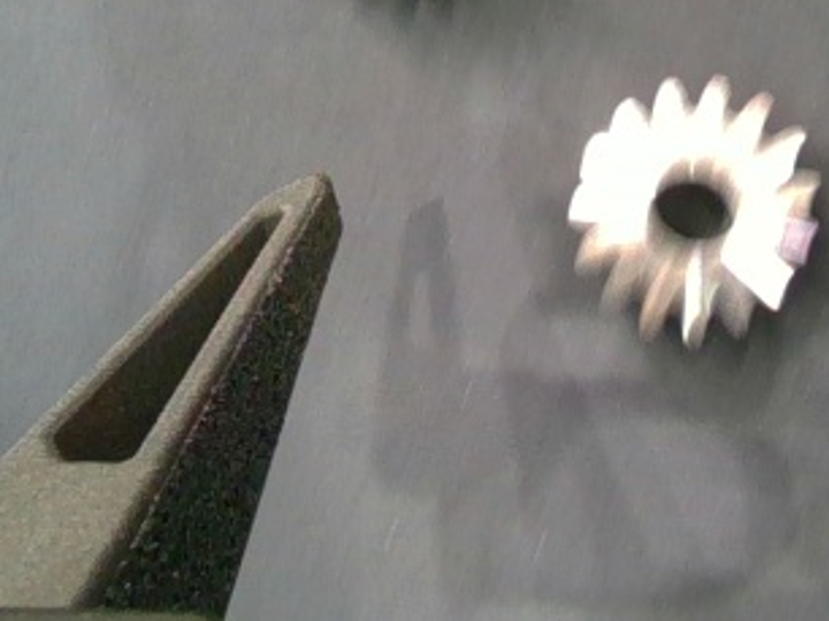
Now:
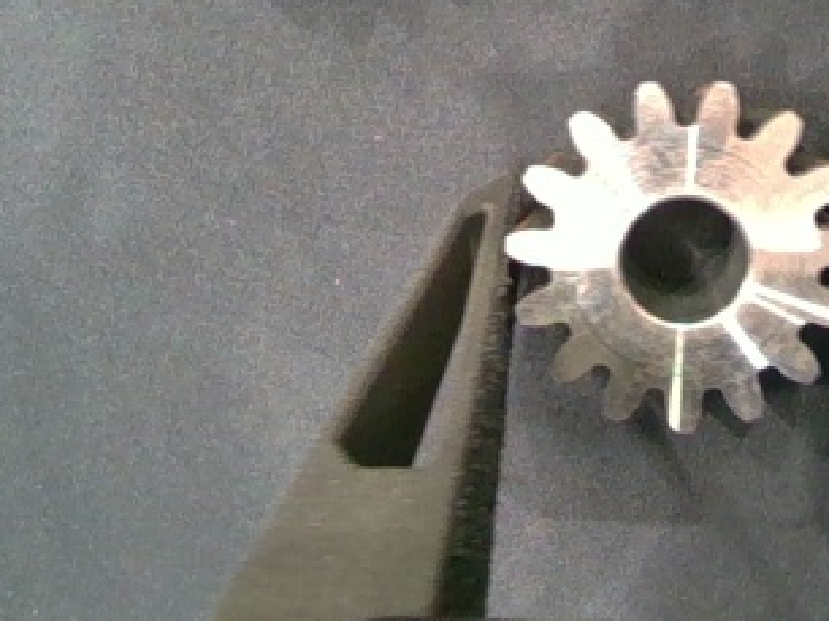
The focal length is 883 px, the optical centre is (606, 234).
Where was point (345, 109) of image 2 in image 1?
[459, 133]
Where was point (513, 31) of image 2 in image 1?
[578, 75]
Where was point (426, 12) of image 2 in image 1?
[517, 64]
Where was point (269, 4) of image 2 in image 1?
[406, 60]
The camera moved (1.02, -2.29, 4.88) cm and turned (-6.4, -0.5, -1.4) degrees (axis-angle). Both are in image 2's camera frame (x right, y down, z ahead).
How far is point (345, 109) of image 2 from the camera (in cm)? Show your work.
In image 1: (459, 133)
Lens distortion: small
With the camera's turn undone = (459, 133) rotated by (6.4, 0.5, 1.4) degrees = (468, 28)
Disparity in x = 468 - 345 = 123 px
Pixels from centre = 468 - 606 = -138 px
Depth = (focal length * move right - pixels from centre * move ahead) / disparity = (883 * 1.02 - (-138) * 4.88) / 123 = (900.66 - (-673.44)) / 123 = 1574.1 / 123 = 12.8 cm
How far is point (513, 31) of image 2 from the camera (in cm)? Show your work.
In image 1: (578, 75)
Lens distortion: small
With the camera's turn undone = (578, 75) rotated by (6.4, 0.5, 1.4) degrees = (590, -30)
Disparity in x = 590 - 513 = 77 px
Pixels from centre = 590 - 606 = -16 px
Depth = (focal length * move right - pixels from centre * move ahead) / disparity = (883 * 1.02 - (-16) * 4.88) / 77 = (900.66 - (-78.08)) / 77 = 978.74 / 77 = 12.7 cm
